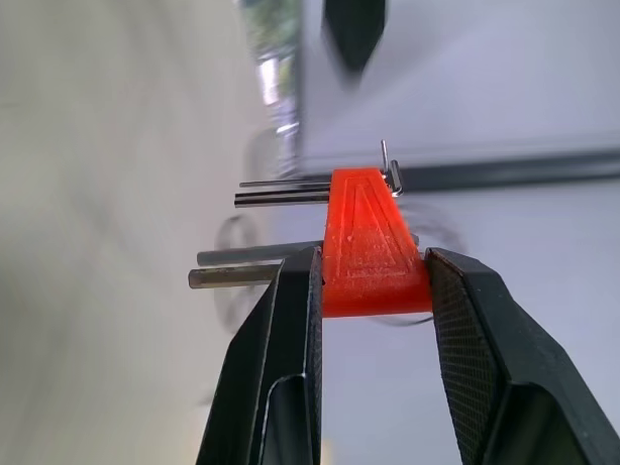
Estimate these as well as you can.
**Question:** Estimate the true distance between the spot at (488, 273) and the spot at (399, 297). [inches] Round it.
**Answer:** approximately 1 inch

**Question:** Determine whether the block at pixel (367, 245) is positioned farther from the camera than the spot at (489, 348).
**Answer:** yes

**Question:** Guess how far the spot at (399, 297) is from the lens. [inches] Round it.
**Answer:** approximately 4 inches

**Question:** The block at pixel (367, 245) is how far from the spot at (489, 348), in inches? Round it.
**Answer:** approximately 2 inches

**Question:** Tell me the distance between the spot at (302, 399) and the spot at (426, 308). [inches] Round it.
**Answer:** approximately 2 inches

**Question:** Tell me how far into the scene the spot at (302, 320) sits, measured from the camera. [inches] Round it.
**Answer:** approximately 3 inches

